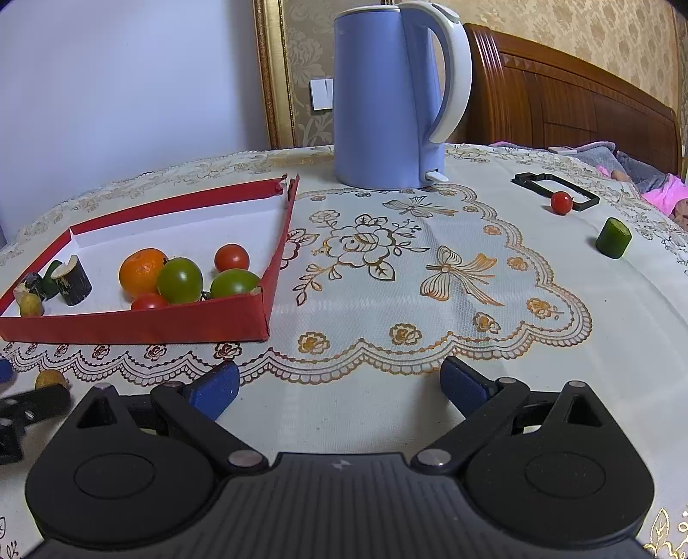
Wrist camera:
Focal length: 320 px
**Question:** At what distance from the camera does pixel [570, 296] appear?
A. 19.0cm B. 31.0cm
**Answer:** A

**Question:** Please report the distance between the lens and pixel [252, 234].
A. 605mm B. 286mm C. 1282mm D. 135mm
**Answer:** B

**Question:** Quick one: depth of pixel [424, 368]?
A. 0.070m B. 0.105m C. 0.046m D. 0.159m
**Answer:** D

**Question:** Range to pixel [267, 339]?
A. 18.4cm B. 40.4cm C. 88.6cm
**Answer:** A

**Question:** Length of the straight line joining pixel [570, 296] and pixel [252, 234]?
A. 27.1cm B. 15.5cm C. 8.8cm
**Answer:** A

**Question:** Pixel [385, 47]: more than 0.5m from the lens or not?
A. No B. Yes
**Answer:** A

